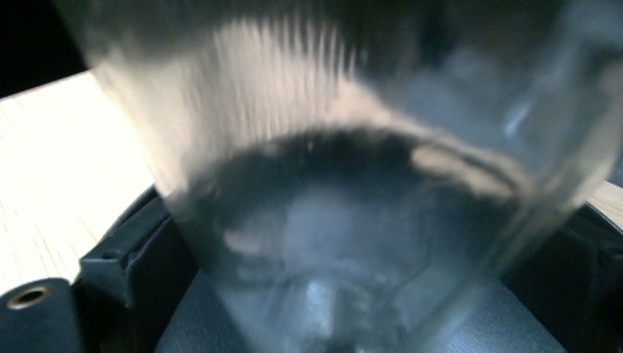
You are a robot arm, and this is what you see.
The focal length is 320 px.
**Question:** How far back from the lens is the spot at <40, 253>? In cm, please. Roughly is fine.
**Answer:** 19 cm

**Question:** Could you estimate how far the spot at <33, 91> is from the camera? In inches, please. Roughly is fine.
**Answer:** 12 in

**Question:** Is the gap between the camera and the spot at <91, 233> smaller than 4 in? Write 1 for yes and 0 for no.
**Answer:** 0

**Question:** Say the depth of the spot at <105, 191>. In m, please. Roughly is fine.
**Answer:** 0.23 m

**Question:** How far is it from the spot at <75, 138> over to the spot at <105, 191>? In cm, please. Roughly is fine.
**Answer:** 8 cm

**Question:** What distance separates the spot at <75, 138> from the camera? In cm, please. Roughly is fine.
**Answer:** 27 cm

